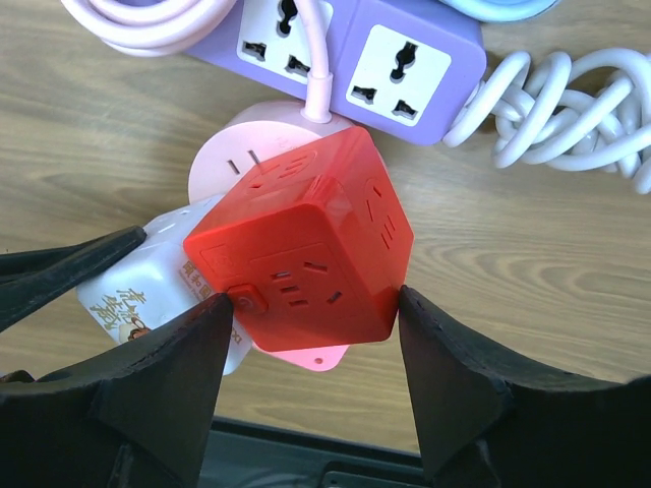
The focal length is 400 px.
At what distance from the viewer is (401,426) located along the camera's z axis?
32.1cm

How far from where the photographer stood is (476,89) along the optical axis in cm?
16.7

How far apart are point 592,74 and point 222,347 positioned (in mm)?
205

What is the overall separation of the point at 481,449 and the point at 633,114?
0.16m

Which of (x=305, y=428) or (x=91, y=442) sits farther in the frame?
(x=305, y=428)

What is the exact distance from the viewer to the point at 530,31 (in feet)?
0.60

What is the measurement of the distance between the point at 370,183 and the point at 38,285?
0.12m

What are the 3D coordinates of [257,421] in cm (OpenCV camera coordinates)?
(-5.8, 14.5, 33.2)

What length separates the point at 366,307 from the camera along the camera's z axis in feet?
0.43

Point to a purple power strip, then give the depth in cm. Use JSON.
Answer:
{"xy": [356, 46], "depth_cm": 15.6}

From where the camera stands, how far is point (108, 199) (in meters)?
0.24

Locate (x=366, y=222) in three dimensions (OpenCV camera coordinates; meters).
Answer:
(0.013, -0.008, 0.137)

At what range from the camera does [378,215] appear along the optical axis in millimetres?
148

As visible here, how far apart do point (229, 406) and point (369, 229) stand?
0.821ft

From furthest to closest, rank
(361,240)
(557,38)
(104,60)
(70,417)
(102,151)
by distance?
(102,151) → (104,60) → (557,38) → (361,240) → (70,417)

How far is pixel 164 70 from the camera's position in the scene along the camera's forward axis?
20.6 centimetres

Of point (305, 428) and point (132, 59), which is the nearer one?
point (132, 59)

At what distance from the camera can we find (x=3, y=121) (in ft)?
0.74

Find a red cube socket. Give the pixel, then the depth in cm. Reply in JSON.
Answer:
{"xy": [306, 245], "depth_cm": 12.0}
